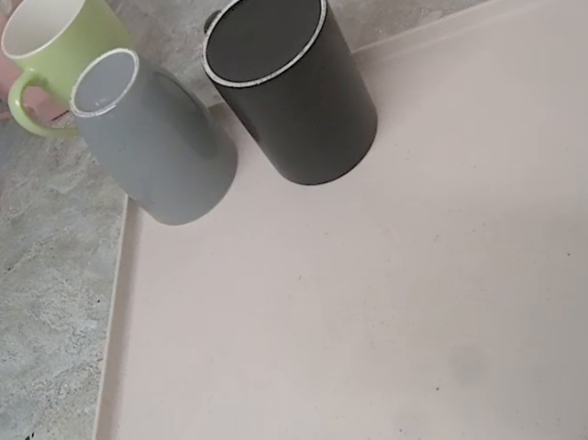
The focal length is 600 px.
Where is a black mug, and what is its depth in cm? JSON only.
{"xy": [276, 54], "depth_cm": 32.8}
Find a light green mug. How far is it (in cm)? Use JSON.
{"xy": [56, 58], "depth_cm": 44.2}
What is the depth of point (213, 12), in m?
0.550
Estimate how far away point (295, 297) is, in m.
0.363
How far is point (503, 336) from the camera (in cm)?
30.1
